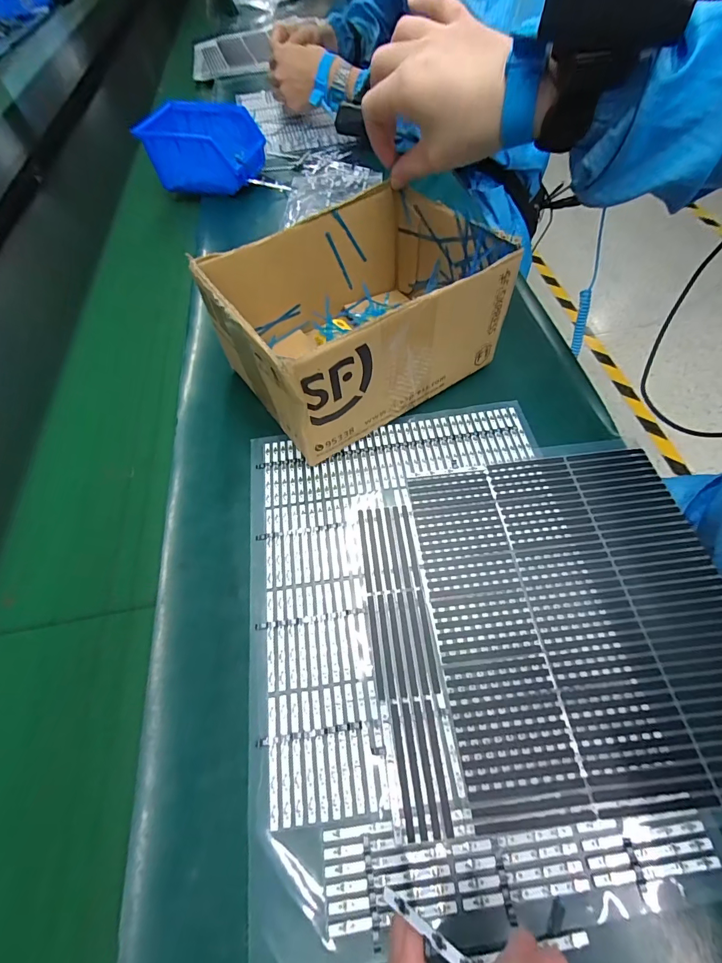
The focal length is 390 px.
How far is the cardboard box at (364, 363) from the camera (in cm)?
32.6
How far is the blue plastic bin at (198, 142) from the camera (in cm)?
55.6
